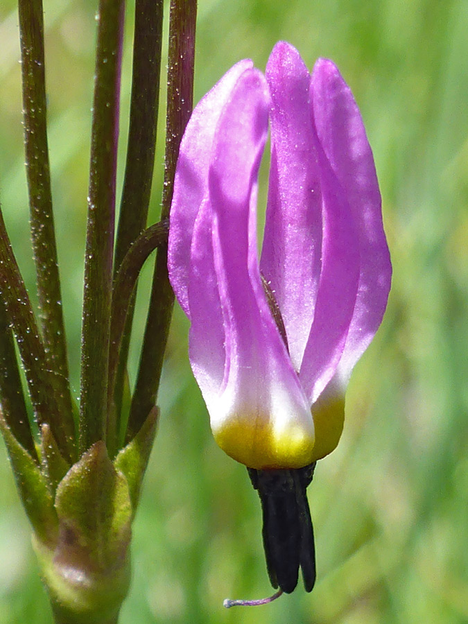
Query: Measure the leaf seen at 93,514 to the flower seen at 293,260, straight line.
Result: Just about 0.014 meters.
Query: The flower petal seen at 249,324, length end to end?
Result: around 0.016 meters
Query: Width across the flower seen at 293,260, please.
Result: Maybe 0.009 meters.
